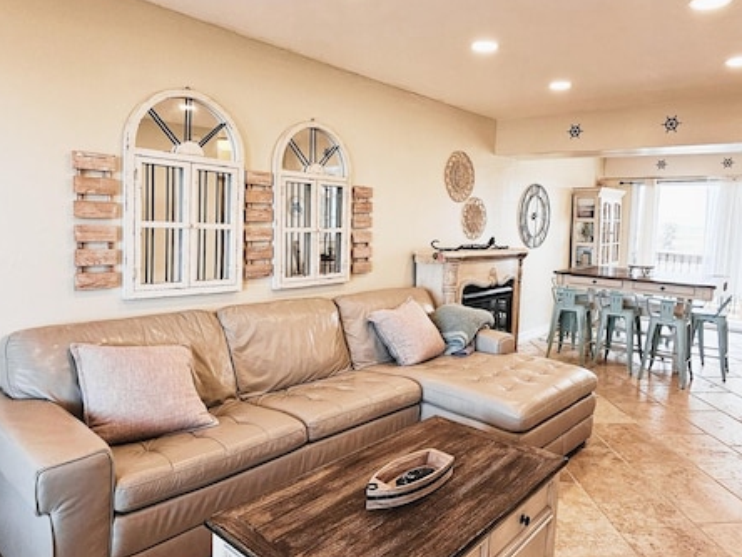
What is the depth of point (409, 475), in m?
1.855
